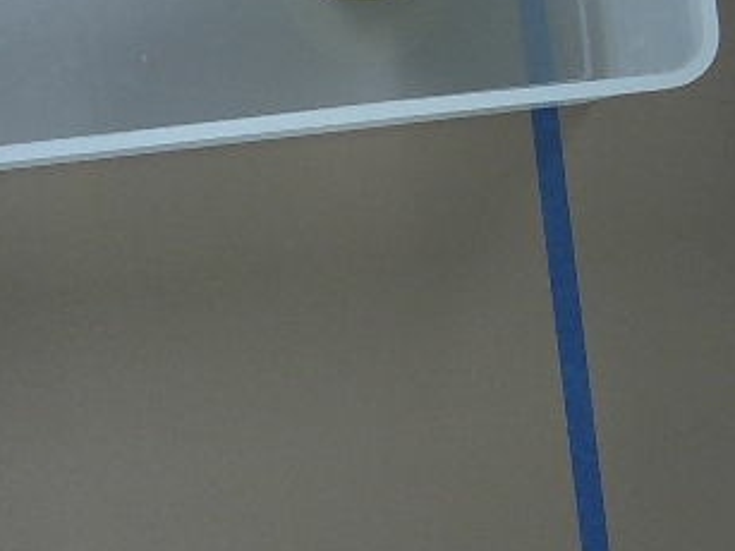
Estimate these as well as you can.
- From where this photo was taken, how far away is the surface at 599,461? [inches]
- 16.2 in
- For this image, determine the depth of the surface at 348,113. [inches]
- 12.3 in
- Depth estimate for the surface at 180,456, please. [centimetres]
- 41.2 cm
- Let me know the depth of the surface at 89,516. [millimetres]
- 413 mm
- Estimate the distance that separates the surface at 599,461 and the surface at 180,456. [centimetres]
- 15.4 cm
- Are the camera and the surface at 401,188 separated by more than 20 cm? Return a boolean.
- true
